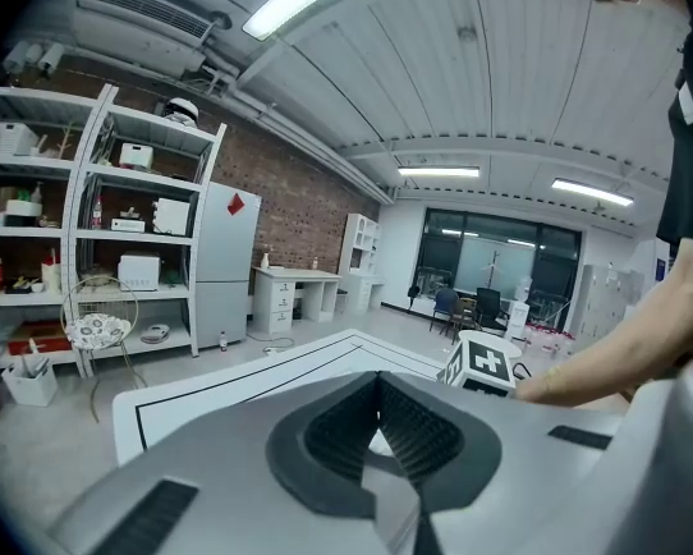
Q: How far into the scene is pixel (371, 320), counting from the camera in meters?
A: 3.49
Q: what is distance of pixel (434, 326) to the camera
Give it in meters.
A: 3.56
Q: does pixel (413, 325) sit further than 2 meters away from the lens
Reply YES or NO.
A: YES.
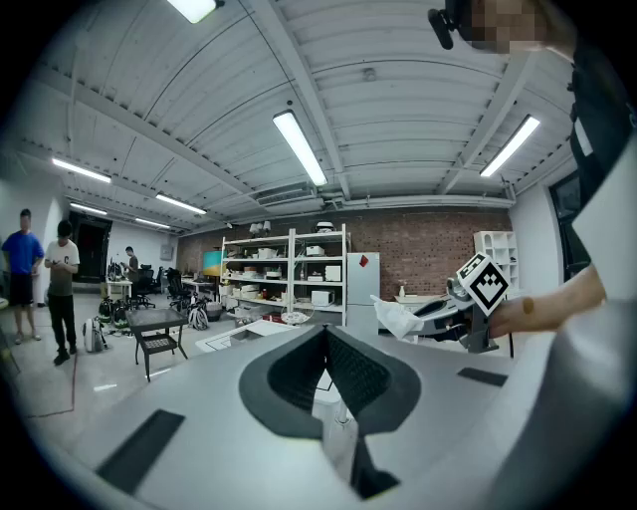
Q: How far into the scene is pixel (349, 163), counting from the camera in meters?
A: 2.18
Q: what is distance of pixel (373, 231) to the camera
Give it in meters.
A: 2.99
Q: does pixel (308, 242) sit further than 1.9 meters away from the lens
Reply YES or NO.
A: YES.
